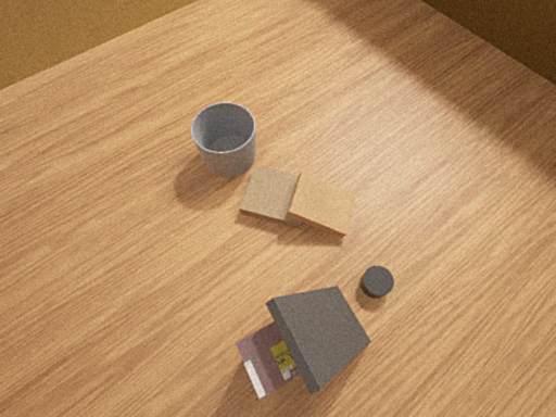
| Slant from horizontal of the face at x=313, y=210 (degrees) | 18 |
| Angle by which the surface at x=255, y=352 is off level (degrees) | 0 |
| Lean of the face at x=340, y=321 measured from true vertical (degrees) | 32 |
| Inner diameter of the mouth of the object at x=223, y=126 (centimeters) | 9.4 |
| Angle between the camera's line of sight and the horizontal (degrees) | 64 |
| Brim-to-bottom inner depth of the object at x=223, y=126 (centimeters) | 7.5 |
